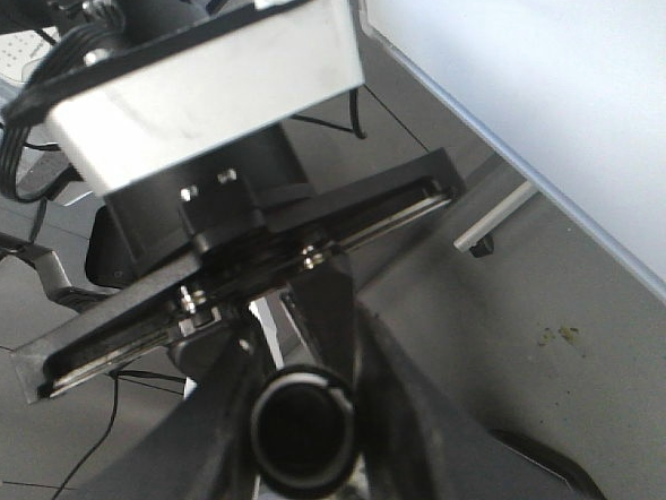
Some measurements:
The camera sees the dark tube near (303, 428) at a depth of 94 millimetres.
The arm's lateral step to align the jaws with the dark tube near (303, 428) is 2 millimetres to the left.
